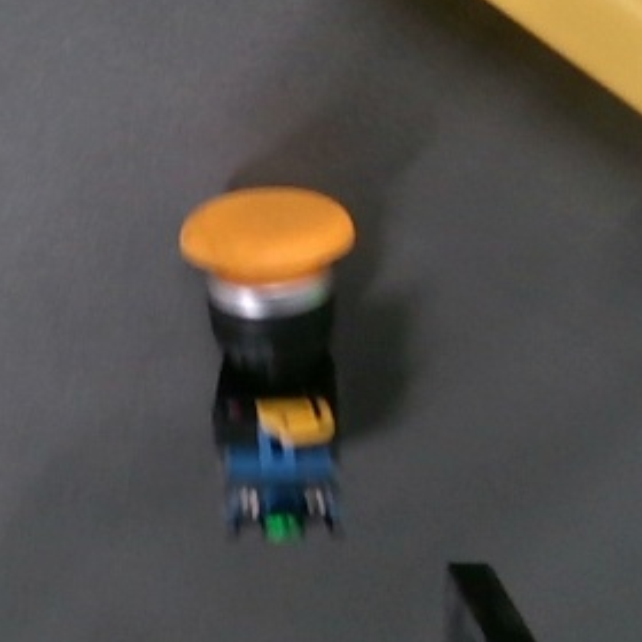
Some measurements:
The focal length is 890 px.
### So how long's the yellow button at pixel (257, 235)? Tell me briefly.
Roughly 3.7 cm at its longest.

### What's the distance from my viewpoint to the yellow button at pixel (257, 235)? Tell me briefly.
Roughly 18.8 cm.

